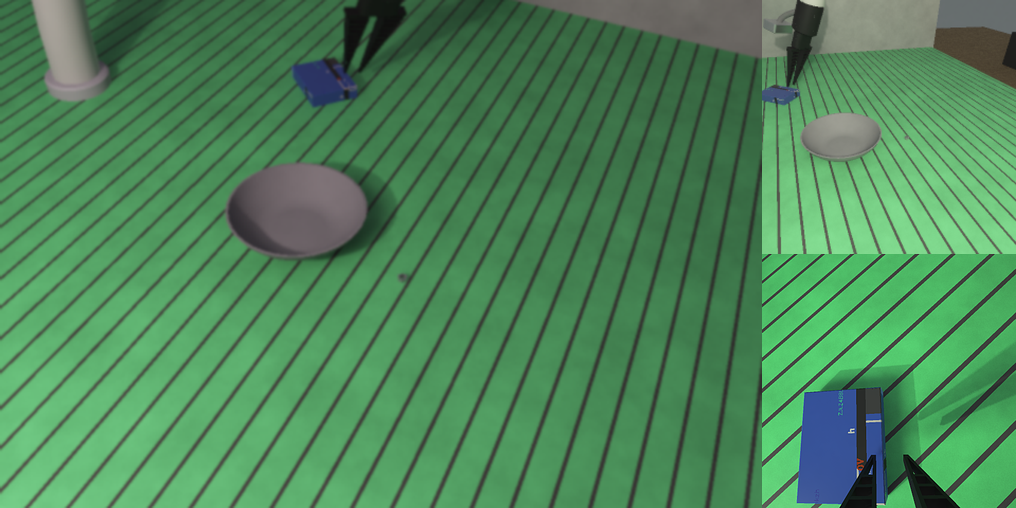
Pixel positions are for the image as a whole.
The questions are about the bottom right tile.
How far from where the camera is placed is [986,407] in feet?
0.543

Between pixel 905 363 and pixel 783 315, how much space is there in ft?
0.511

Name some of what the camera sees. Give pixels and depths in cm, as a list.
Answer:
- box [841,444]: 14.7 cm

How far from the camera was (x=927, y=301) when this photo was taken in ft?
0.648

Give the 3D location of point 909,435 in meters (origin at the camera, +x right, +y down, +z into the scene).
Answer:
(0.017, 0.048, 0.164)

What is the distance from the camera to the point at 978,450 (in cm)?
15.7

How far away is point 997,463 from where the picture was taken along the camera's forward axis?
6.05 inches

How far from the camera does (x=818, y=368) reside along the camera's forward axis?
189mm

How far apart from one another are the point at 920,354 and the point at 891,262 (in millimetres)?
120

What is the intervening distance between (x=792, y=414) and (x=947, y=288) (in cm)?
20.6

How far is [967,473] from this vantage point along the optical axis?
0.153 metres

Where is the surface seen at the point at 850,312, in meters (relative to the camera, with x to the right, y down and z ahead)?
(-0.043, -0.076, 0.203)

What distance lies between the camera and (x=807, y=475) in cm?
14.3

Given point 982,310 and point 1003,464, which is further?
point 982,310

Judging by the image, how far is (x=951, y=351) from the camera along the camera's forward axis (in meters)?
0.181

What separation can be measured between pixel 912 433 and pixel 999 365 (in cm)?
10.0
